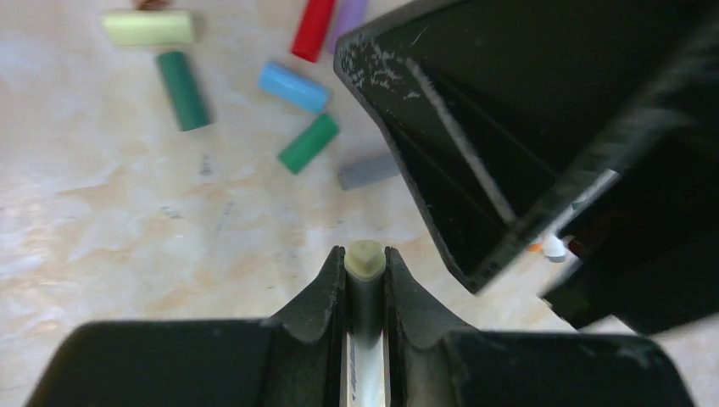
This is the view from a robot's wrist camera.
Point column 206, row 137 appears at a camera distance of 6.3 inches.
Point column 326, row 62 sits 6.8 inches from the camera.
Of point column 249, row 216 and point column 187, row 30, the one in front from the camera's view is point column 187, row 30.
